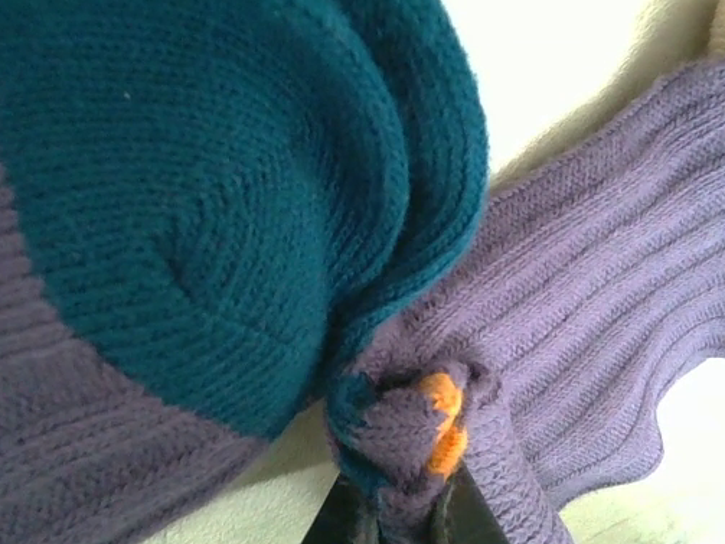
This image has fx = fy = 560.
Is point (490, 5) less than 2 inches away from where the picture was taken? (yes/no)
Answer: no
What's the camera depth reading for point (715, 189)? Use a full sentence.
Answer: As far as I can tell, point (715, 189) is 4.2 inches from the camera.
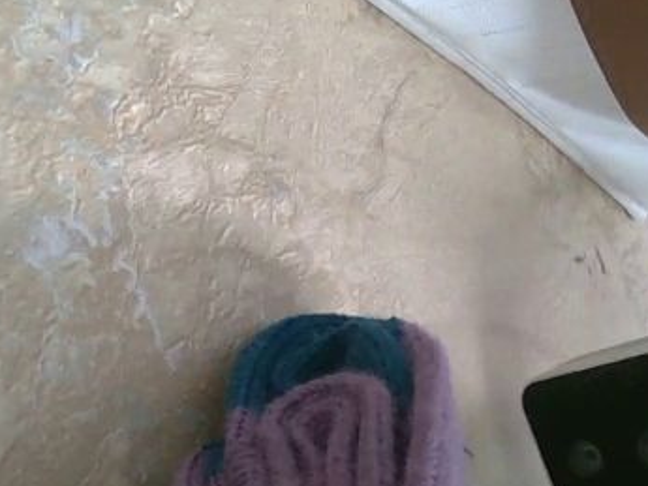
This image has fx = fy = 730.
Is point (128, 167) less than 6 inches away from where the picture was taken? (yes/no)
Answer: yes
What's the camera depth reading for point (643, 212)? Use a full sentence.
Answer: As far as I can tell, point (643, 212) is 13.0 inches from the camera.
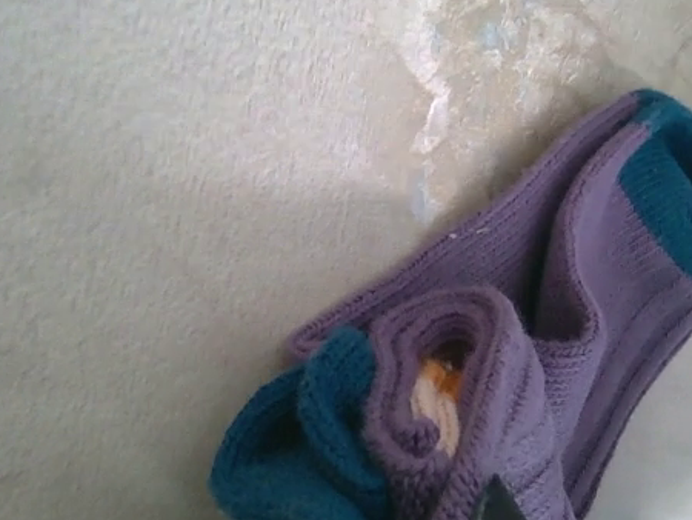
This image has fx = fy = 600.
Is point (185, 188) less than 7 inches away from where the picture was taken? (yes/no)
Answer: yes
What's the camera depth reading for point (326, 494)? Use a full sentence.
Answer: As far as I can tell, point (326, 494) is 2.9 inches from the camera.
